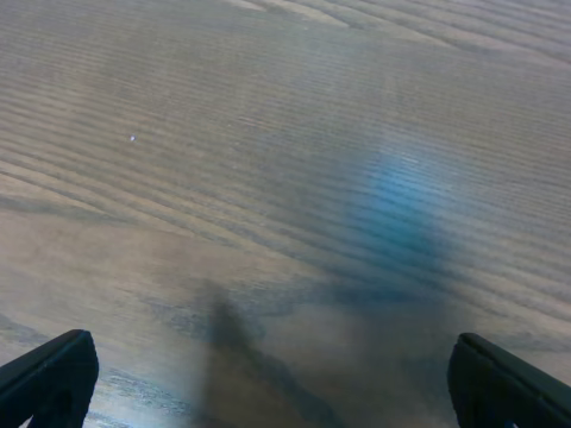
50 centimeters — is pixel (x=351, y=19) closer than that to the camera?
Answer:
Yes.
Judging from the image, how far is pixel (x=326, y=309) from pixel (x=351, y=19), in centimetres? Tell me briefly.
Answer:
They're about 20.9 centimeters apart.
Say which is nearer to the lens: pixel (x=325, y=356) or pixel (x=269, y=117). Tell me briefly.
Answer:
It looks like pixel (x=325, y=356) is nearer.
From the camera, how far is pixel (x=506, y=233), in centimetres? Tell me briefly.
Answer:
About 20.5 centimeters from the camera.
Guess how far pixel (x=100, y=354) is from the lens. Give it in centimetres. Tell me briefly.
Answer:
Roughly 16.9 centimeters.
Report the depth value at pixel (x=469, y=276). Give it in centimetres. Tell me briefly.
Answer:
Estimated at 19.3 centimeters.
